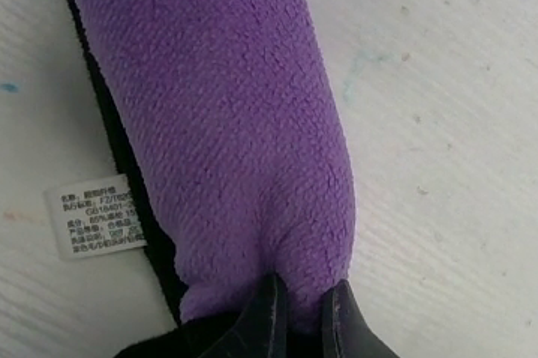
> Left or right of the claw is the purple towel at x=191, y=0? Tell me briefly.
Left!
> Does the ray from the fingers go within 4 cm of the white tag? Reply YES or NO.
NO.
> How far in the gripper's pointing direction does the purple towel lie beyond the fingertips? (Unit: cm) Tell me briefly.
Approximately 4.0 cm.
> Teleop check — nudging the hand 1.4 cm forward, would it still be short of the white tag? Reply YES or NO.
YES.
